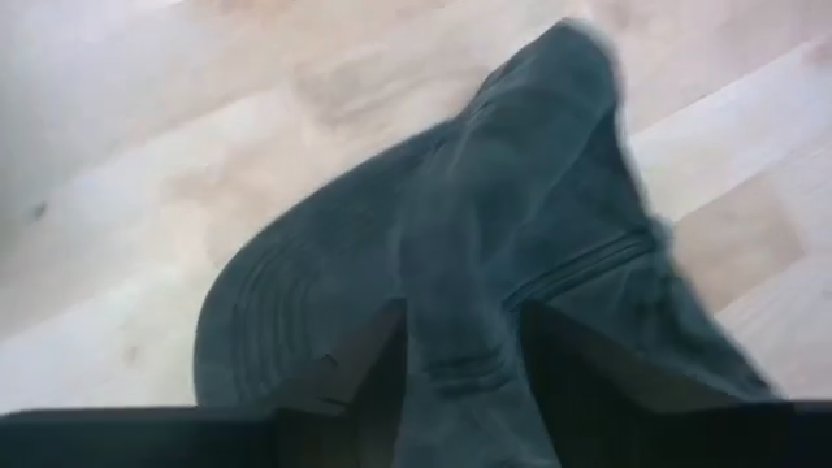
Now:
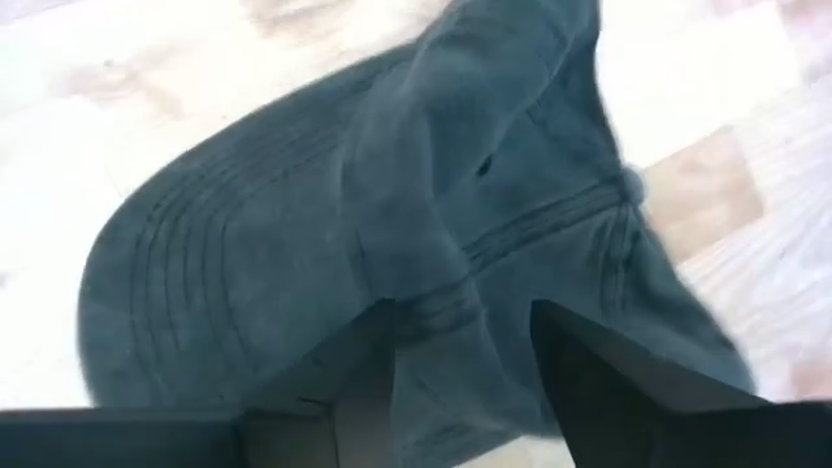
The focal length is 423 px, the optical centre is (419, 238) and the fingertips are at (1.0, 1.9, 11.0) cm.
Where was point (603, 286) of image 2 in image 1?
[639, 329]
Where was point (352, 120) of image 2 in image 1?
[406, 197]
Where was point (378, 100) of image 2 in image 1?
[429, 182]
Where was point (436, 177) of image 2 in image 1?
[480, 250]
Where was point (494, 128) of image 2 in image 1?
[532, 201]
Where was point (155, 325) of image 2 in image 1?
[253, 376]
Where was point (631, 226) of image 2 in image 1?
[660, 272]
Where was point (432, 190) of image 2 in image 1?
[476, 262]
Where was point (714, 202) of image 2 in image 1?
[751, 247]
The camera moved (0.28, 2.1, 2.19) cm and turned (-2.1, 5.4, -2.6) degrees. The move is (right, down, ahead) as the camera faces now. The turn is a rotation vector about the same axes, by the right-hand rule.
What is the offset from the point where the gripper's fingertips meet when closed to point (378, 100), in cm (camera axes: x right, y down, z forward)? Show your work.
Same point in image 1: (429, 182)
Lens distortion: small
Corrected for the turn = (429, 182) rotated by (2.1, -5.4, 2.6) degrees = (392, 166)
Parallax in y = 166 - 100 = 66 px
Pixels from centre = 166 - 238 = -72 px
Depth = (focal length × move down - pixels from centre × move ahead) / parallax = (423 × 2.1 - (-72) × 2.19) / 66 = (888.3 - (-157.68)) / 66 = 1045.98 / 66 = 15.8 cm
Right of the camera = (x - centre x) × depth / focal length = (378 - 419) × 15.8 / 423 = -1.5 cm
Down from the camera = (y - centre y) × depth / focal length = (100 - 238) × 15.8 / 423 = -5.2 cm
Offset = (right, down, depth) - fingertips = (-1.5, -5.2, 15.8) - (1.0, 1.9, 11.0) = (-2.5, -7.1, 4.8) cm
Between the fingers? no
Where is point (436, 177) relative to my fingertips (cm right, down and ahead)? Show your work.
Same point in image 1: (480, 250)
Lens distortion: small
Corrected for the turn = (480, 250) rotated by (2.1, -5.4, 2.6) degrees = (439, 236)
Parallax in y = 236 - 177 = 59 px
Pixels from centre = 236 - 238 = -2 px
Depth = (focal length × move down - pixels from centre × move ahead) / parallax = (423 × 2.1 - (-2) × 2.19) / 59 = (888.3 - (-4.38)) / 59 = 892.68 / 59 = 15.1 cm
Right of the camera = (x - centre x) × depth / focal length = (436 - 419) × 15.1 / 423 = 0.6 cm
Down from the camera = (y - centre y) × depth / focal length = (177 - 238) × 15.1 / 423 = -2.2 cm
Offset = (right, down, depth) - fingertips = (0.6, -2.2, 15.1) - (1.0, 1.9, 11.0) = (-0.4, -4.1, 4.1) cm
Between the fingers? no
